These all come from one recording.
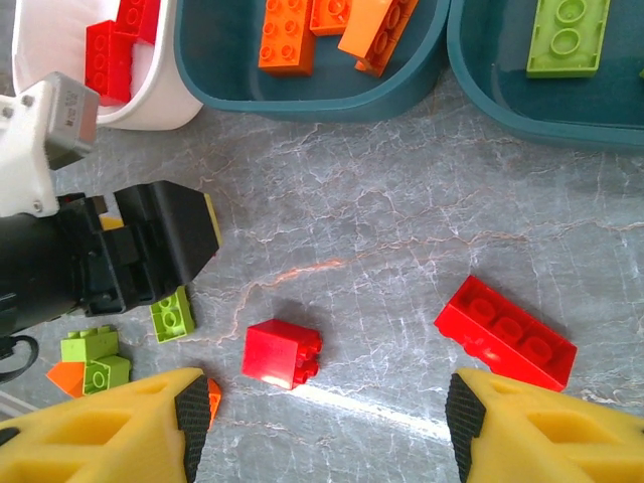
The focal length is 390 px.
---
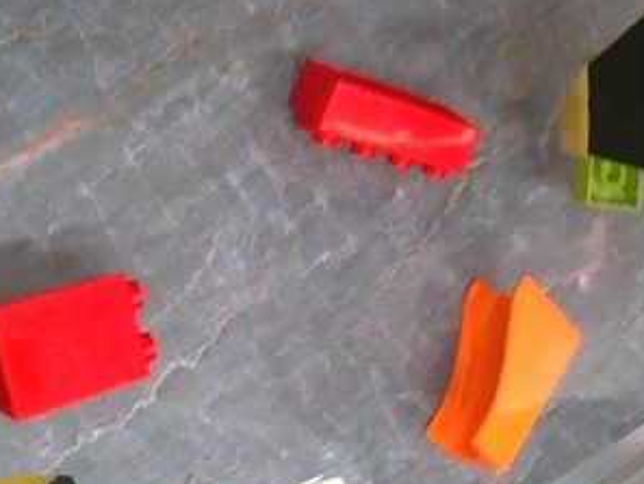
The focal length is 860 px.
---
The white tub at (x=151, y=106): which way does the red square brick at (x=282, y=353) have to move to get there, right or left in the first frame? Left
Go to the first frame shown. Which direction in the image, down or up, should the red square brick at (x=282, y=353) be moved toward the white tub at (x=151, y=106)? Up
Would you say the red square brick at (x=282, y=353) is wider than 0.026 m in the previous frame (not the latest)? Yep
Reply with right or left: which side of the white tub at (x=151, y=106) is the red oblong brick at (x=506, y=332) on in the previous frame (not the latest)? Right
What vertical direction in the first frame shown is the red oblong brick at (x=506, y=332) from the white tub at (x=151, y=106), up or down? Down
